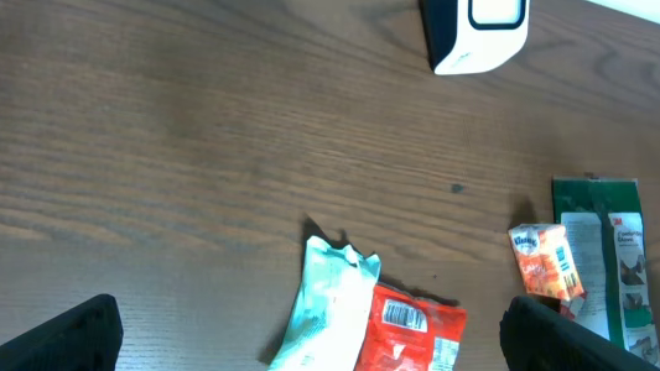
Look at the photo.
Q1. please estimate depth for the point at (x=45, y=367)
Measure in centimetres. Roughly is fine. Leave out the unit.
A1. 7

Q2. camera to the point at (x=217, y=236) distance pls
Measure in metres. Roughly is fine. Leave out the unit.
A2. 0.35

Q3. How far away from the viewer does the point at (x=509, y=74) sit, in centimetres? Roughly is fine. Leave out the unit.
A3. 49

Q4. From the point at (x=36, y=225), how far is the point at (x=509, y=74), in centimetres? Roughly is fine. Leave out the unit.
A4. 51

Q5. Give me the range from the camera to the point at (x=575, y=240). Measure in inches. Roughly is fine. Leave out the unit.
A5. 19

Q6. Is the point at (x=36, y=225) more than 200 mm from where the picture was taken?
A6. yes

